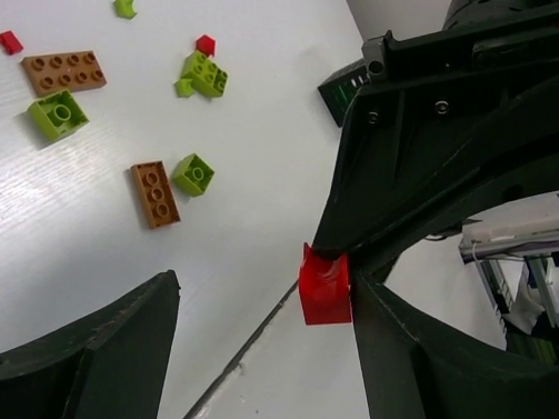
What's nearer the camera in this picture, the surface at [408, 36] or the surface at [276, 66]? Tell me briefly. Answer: The surface at [276, 66].
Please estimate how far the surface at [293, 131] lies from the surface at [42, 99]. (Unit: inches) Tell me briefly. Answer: About 13.6 inches, straight-line.
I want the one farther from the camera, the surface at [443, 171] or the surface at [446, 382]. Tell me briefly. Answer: I'd go with the surface at [443, 171].
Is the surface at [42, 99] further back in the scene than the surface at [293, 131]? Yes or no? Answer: No.
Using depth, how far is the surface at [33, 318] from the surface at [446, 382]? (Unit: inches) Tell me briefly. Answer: Looks like 13.7 inches.
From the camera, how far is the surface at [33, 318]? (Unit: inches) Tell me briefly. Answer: The camera is 13.1 inches from the surface at [33, 318].
